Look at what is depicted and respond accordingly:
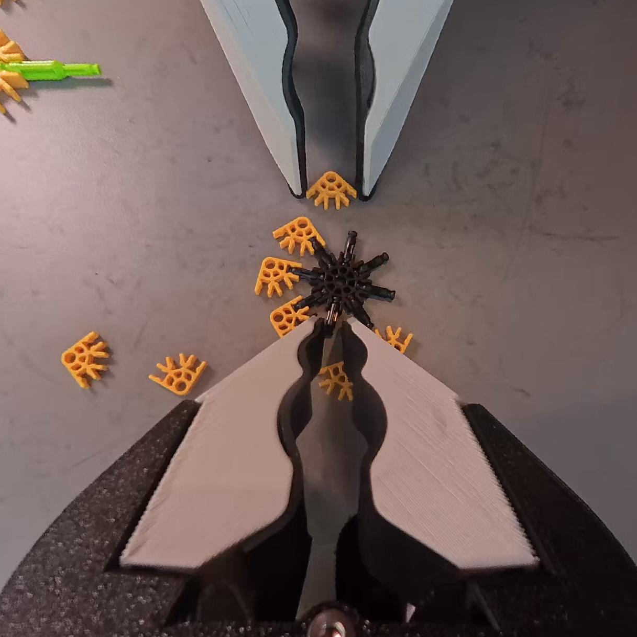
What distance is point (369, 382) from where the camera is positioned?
102 millimetres

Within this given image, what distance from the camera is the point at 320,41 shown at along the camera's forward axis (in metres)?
0.195

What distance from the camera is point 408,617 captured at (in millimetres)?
124

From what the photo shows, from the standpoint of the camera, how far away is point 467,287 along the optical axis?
16.2 centimetres

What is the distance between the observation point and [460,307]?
0.525ft

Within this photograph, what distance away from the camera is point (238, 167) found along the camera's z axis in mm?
178

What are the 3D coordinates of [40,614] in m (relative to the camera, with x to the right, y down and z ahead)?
(-0.038, 0.041, 0.055)

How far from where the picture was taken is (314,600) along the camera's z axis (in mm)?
129

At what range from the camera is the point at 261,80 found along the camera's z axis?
14.2cm

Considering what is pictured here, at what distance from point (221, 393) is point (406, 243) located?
101 mm

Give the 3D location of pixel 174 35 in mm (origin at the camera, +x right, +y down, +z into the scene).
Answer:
(-58, -115, 195)

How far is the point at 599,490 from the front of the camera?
0.456 feet

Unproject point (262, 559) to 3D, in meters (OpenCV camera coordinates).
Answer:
(-0.009, 0.039, 0.064)
